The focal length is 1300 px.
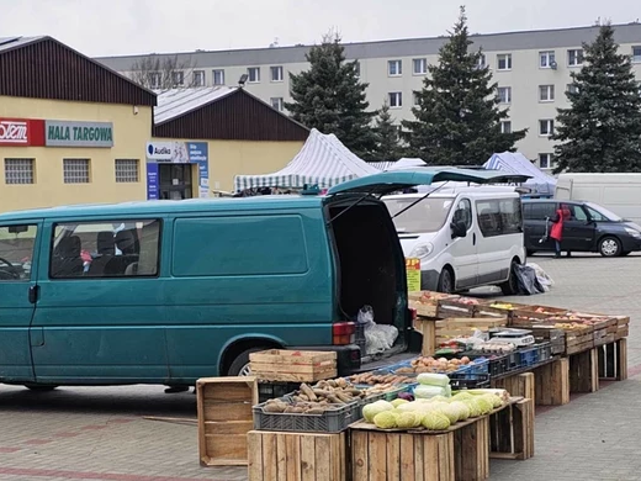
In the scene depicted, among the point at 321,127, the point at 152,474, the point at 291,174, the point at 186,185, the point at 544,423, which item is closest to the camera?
the point at 152,474

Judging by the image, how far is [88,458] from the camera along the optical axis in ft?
31.1

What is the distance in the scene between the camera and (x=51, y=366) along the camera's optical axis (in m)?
11.3

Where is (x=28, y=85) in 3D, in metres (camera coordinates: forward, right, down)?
(34.55, -7.81, -4.15)

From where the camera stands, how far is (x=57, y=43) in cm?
3532

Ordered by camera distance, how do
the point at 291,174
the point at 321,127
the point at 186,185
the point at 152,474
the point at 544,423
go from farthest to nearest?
the point at 321,127 → the point at 186,185 → the point at 291,174 → the point at 544,423 → the point at 152,474

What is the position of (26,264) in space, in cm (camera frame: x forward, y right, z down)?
(1152, -263, 21)

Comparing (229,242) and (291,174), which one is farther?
(291,174)

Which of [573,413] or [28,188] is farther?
[28,188]

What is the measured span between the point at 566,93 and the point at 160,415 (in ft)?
173

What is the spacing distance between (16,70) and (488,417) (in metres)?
27.5

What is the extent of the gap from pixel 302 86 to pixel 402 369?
5051 centimetres

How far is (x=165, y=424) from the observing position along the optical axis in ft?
35.7

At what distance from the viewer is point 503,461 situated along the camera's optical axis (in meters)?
9.06

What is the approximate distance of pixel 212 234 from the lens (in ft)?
35.5

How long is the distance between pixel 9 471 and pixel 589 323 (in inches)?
236

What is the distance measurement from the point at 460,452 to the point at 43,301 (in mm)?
4548

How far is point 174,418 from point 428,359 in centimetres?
235

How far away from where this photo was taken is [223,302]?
1069 cm

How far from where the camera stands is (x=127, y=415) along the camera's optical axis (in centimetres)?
1152

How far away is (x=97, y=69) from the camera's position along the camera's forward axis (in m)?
37.5

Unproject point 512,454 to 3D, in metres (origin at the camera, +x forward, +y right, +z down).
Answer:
(9.09, 1.34, 1.49)

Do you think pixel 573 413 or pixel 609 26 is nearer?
pixel 573 413
